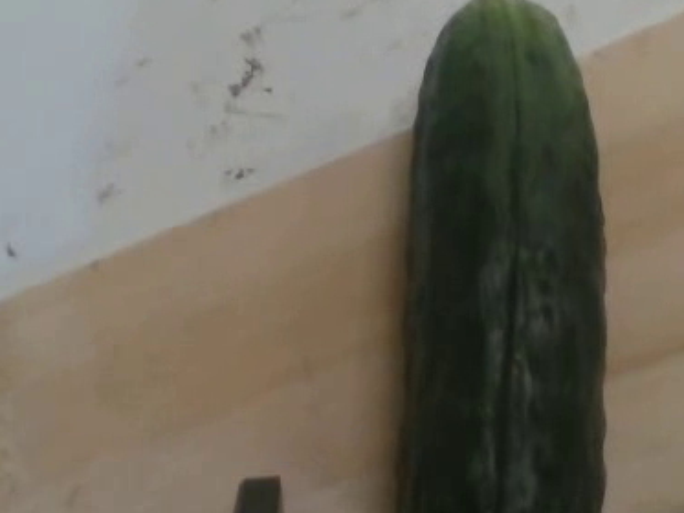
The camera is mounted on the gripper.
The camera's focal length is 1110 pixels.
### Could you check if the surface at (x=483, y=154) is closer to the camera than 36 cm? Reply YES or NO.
YES

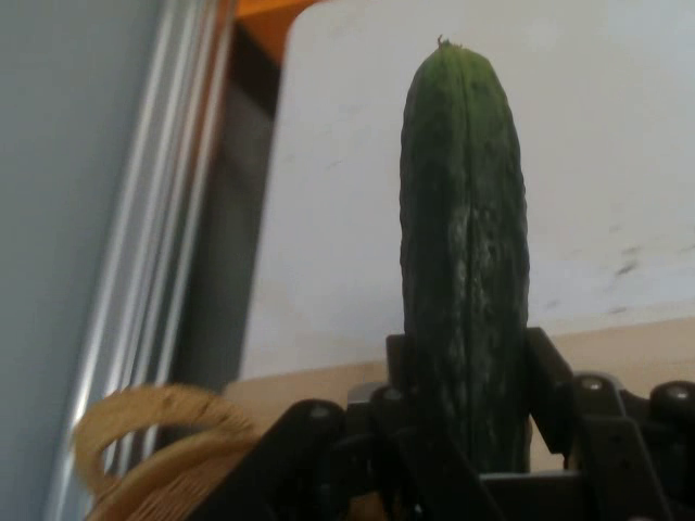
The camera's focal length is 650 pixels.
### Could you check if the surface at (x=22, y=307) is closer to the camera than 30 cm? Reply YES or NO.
NO

